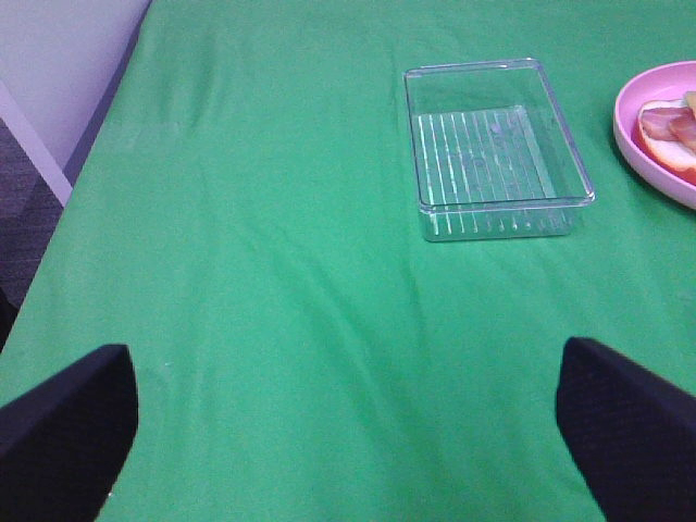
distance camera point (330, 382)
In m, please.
~0.382 meters
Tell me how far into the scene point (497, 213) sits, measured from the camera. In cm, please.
~45.6 centimeters
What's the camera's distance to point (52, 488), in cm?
~8.9 centimeters
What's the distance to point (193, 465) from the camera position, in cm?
~35.3 centimeters
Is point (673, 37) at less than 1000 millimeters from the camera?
yes
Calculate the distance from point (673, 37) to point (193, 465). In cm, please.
~66.6 centimeters
